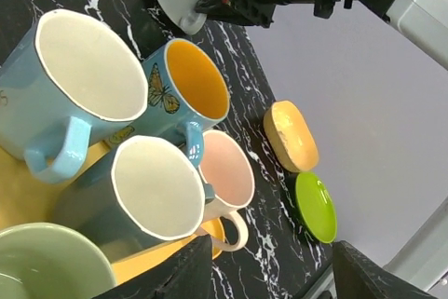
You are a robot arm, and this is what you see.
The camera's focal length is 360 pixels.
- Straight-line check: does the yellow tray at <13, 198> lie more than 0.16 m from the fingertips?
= yes
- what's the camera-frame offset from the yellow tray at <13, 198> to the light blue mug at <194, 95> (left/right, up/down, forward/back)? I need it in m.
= right by 0.119 / up by 0.109 / forward by 0.098
